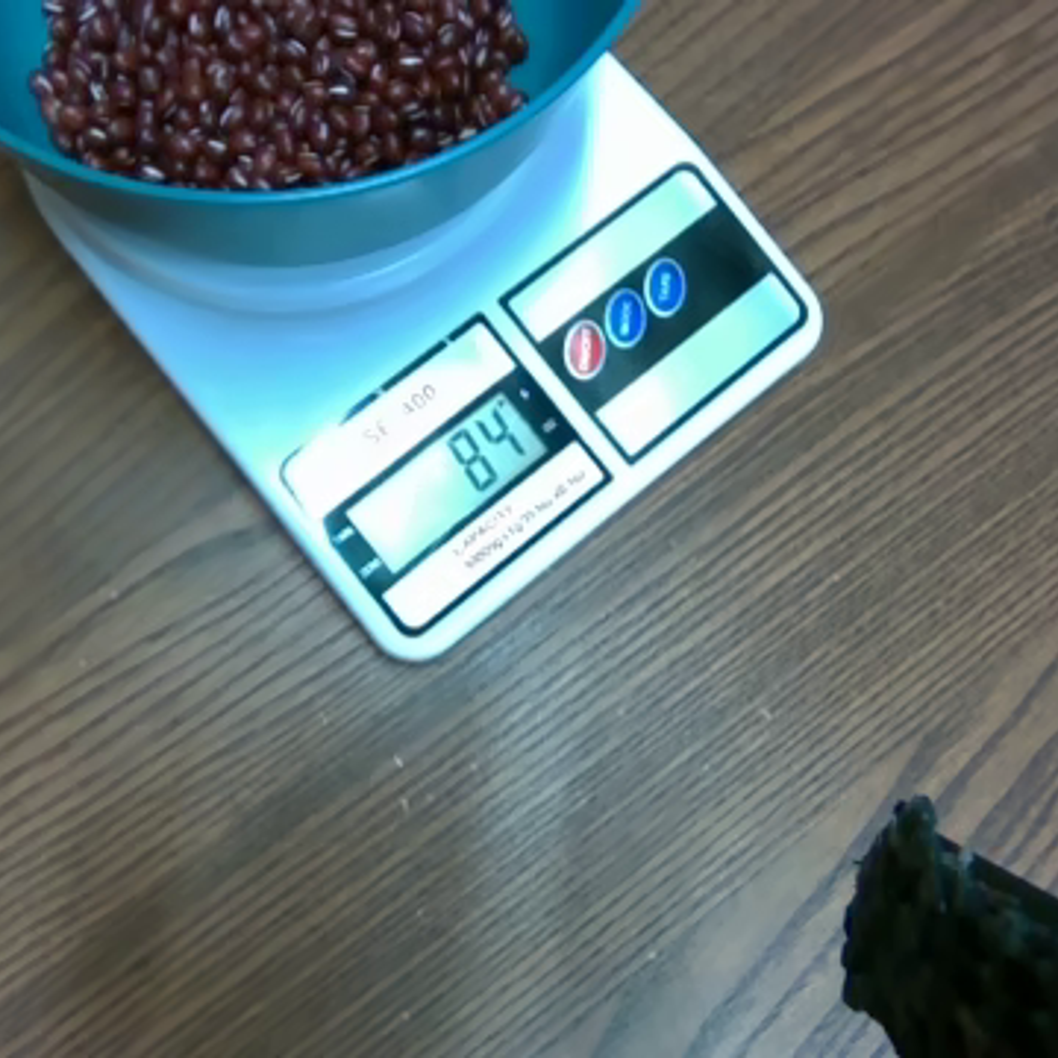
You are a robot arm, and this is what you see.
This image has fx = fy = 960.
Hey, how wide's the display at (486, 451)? Close to 2.0 cm.
